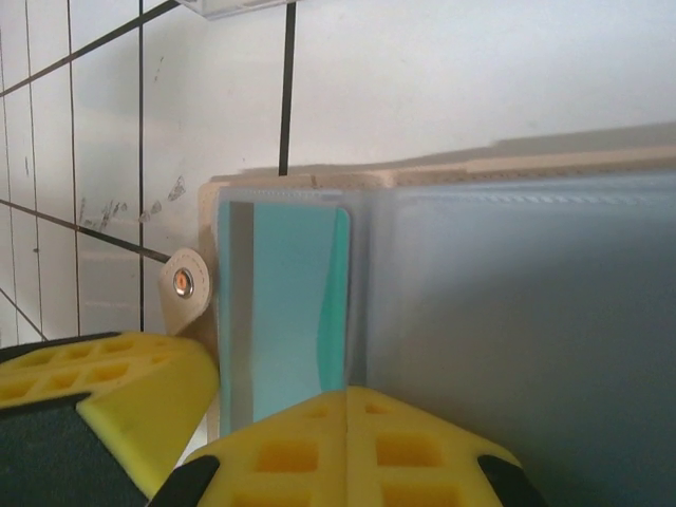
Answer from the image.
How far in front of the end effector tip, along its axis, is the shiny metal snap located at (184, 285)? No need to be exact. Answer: About 0.05 m
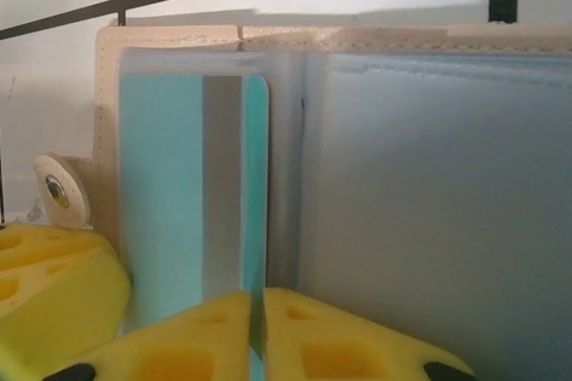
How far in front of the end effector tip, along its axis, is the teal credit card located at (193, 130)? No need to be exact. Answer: About 0.03 m
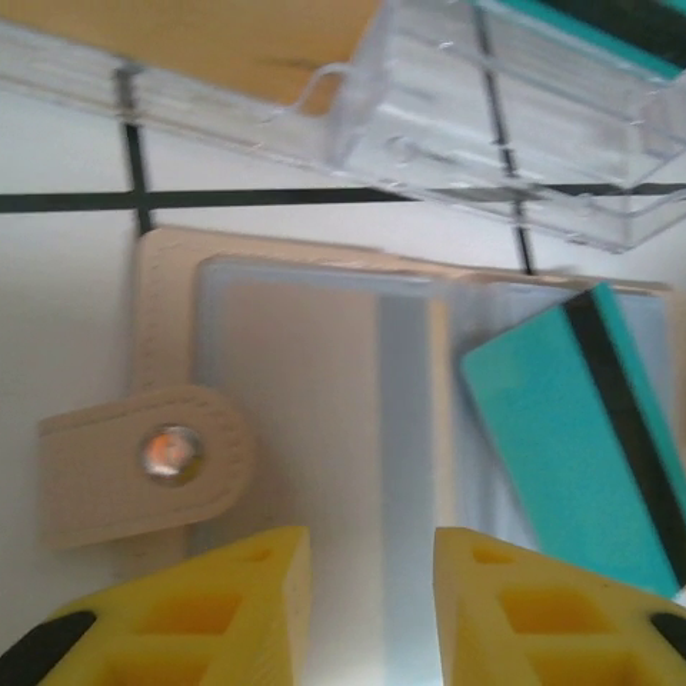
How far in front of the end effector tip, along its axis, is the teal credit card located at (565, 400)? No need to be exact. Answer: About 0.05 m
